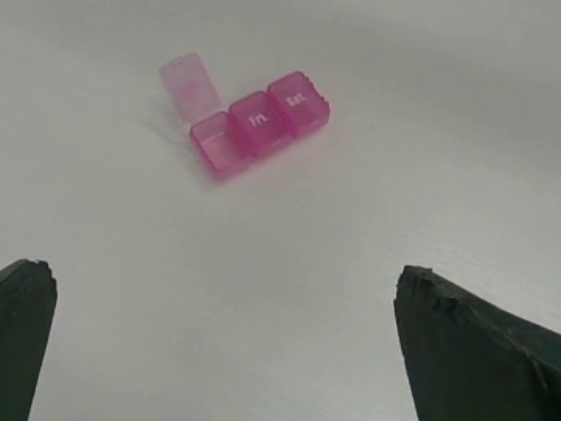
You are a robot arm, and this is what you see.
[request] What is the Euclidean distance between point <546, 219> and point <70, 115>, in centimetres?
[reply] I'd say 31 cm.
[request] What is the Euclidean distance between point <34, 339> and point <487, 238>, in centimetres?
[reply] I'd say 30 cm.
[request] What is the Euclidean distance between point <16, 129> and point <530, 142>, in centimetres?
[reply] I'd say 34 cm.
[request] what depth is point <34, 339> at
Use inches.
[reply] About 5 in.
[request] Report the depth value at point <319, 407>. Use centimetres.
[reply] About 33 cm from the camera.
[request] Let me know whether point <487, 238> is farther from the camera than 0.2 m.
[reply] Yes
